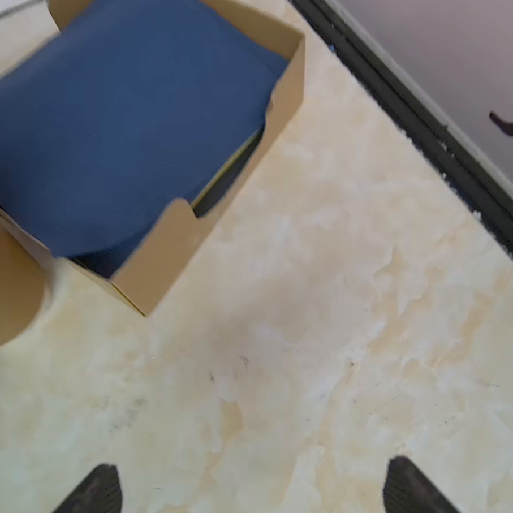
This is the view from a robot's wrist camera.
In reality, the blue napkin is 0.200 meters wide.
Relative to the camera, the blue napkin sits at a depth of 0.241 meters.
